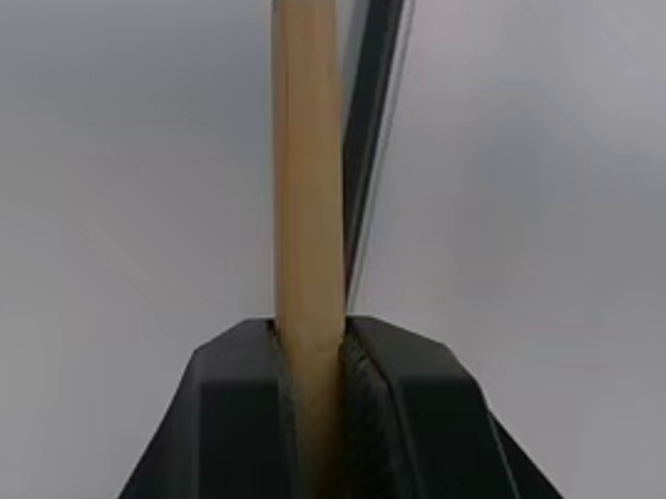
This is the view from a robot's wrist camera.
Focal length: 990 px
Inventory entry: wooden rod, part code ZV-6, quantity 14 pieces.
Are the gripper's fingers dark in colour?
Yes, they are dark.
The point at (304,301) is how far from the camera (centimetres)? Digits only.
9.2
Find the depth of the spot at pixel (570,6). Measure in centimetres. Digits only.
85.1
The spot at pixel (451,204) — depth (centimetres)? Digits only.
82.5
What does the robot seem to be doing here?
It seems to be gripping a long, tan, wooden-looking stick.
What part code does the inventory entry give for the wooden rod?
The part code for the wooden rod is ZV-6.
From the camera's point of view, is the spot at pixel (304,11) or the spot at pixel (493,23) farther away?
spot at pixel (493,23)
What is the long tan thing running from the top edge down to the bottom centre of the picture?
A wooden-looking stick
